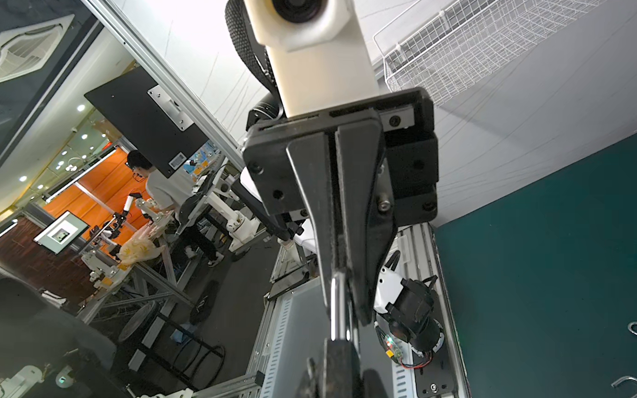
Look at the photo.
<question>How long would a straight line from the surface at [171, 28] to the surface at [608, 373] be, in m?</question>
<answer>0.915</answer>
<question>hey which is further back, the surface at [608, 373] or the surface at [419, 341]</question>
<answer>surface at [419, 341]</answer>
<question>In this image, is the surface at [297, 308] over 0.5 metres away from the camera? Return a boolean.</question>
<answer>true</answer>
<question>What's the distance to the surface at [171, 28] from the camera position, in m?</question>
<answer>0.664</answer>
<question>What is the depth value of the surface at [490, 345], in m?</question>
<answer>0.501</answer>
